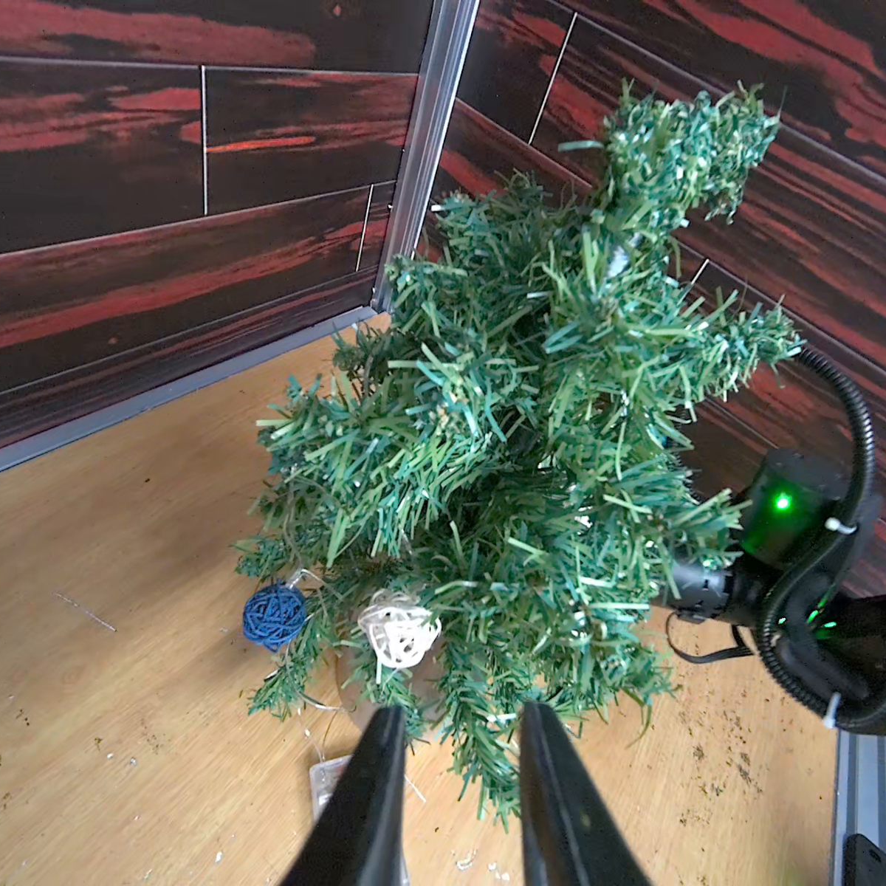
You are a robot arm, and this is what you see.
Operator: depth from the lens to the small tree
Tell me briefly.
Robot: Its depth is about 18.9 centimetres.
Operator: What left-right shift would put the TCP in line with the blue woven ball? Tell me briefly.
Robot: 9.0 centimetres left, more or less.
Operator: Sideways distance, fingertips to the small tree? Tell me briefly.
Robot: Estimate: 0.9 centimetres right.
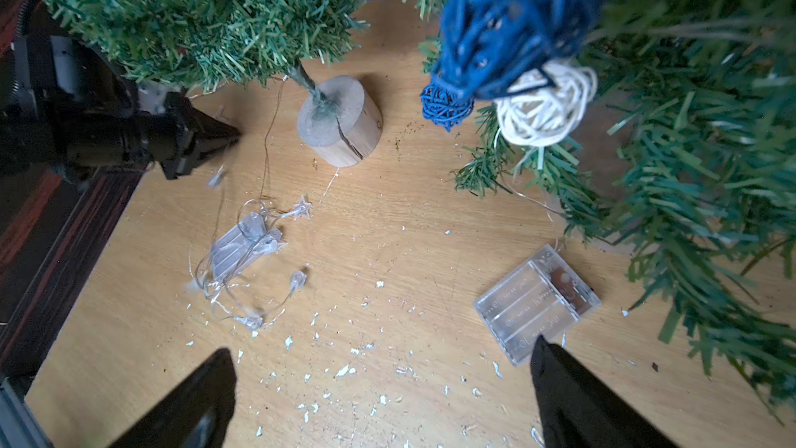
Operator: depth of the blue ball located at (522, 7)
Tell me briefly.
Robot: Its depth is about 4.8 centimetres.
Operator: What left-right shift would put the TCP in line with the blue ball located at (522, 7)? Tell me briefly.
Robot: 2.1 centimetres right, more or less.
